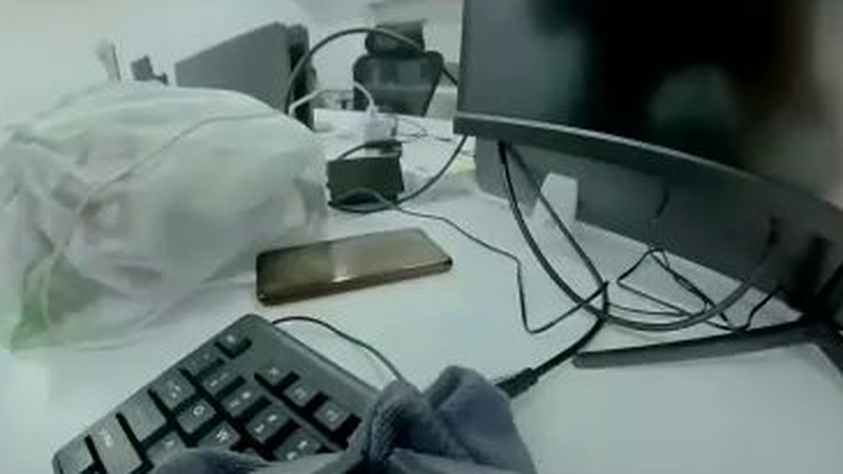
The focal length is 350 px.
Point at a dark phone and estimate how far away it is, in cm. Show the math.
Location: (366, 260)
Edge pixels: (257, 280), (437, 247)
Size in pixels = sqrt((437 - 257)^2 + (280 - 247)^2) = 183 px
True size: about 15.0 cm
Depth = focal length * true size / size in pixels = 350 * 15.0 / 183 = 28.7 cm
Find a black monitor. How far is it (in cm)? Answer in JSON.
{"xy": [252, 63], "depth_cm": 63.7}
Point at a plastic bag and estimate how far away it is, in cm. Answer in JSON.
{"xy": [118, 200], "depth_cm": 19.9}
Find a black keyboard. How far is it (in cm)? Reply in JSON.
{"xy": [248, 391], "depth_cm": 15.2}
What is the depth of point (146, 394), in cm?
14.9
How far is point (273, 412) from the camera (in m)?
0.14
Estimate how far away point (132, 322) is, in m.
0.22
